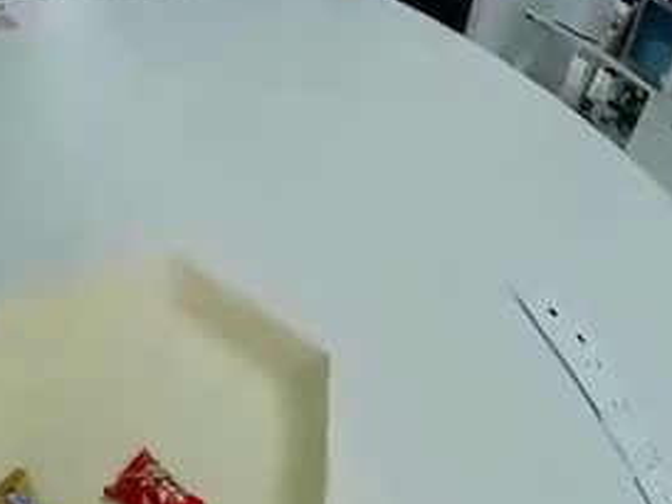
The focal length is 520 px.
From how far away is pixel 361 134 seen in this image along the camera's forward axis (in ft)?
1.903

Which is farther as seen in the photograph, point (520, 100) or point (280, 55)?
point (520, 100)

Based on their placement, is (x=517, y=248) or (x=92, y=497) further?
(x=517, y=248)

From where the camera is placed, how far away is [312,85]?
2.170 ft

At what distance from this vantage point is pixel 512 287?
44.3cm

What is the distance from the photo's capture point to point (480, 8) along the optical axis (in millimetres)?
2514

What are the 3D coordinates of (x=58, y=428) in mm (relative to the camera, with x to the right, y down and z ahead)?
(-142, 91, 232)

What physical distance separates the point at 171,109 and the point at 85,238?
23.0cm

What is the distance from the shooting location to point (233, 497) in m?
0.233

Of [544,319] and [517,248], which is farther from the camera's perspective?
[517,248]

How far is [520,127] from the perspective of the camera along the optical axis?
0.768 metres

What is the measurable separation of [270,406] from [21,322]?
15.2 cm

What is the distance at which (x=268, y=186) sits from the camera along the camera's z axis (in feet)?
1.492

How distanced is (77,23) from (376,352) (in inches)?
28.59

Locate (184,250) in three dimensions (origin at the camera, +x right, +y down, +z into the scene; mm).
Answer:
(-108, -2, 365)

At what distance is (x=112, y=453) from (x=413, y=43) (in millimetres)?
941

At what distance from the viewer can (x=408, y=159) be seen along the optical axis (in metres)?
0.564
